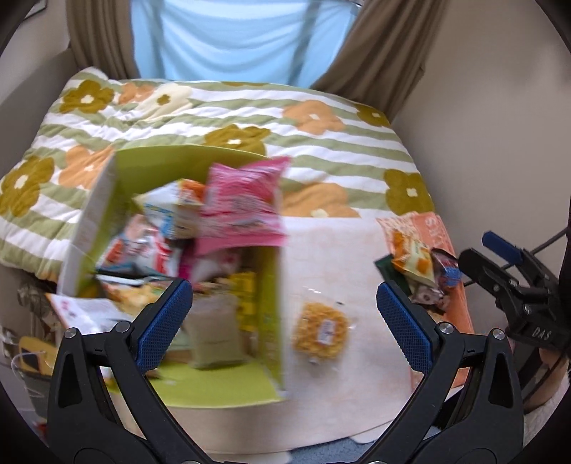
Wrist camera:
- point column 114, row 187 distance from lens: 11.3 inches.
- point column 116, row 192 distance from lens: 11.5 inches.
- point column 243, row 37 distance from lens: 39.3 inches.
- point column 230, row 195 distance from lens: 9.8 inches.
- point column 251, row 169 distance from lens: 10.7 inches.
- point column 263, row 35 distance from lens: 39.9 inches.
